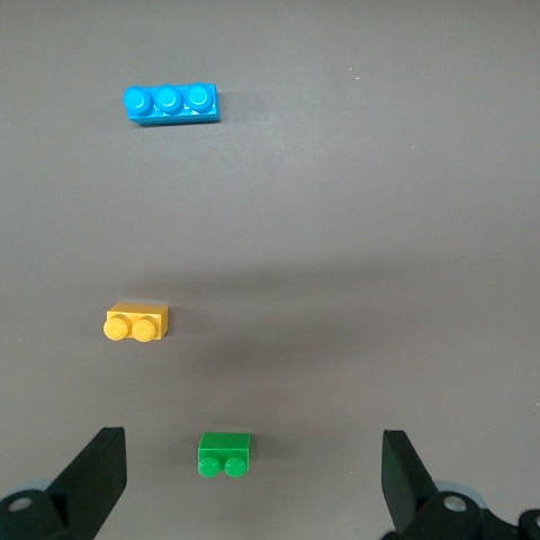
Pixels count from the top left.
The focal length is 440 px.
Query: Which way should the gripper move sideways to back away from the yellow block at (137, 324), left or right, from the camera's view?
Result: right
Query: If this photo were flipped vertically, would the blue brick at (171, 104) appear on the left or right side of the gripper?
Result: left
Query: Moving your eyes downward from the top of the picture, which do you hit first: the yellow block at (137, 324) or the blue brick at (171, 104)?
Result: the blue brick
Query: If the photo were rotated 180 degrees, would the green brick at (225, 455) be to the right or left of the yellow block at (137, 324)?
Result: left
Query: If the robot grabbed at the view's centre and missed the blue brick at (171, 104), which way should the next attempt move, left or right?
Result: left
